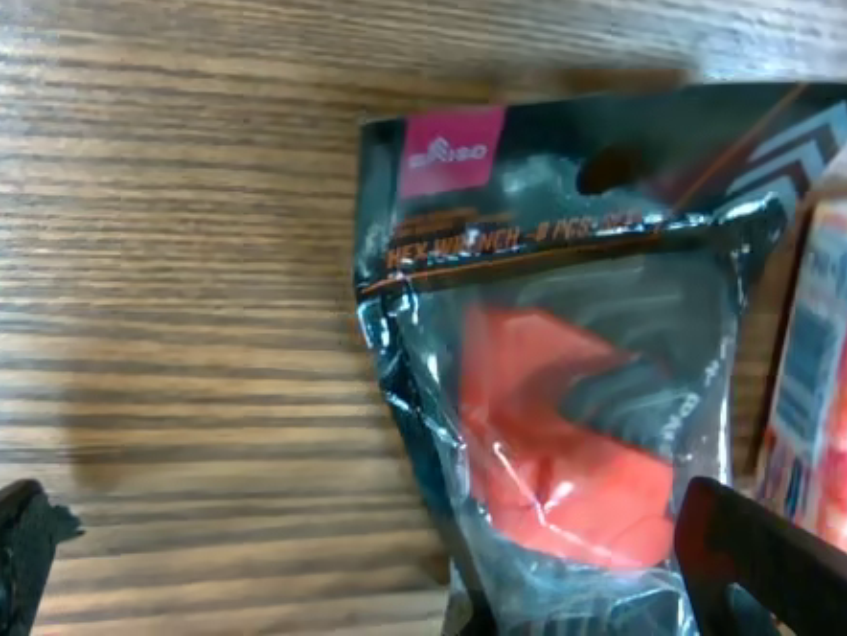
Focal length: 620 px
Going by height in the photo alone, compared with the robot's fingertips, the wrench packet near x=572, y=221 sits higher.
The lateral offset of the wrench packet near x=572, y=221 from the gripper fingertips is 3cm right.
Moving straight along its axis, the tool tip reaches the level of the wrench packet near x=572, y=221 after 2cm.
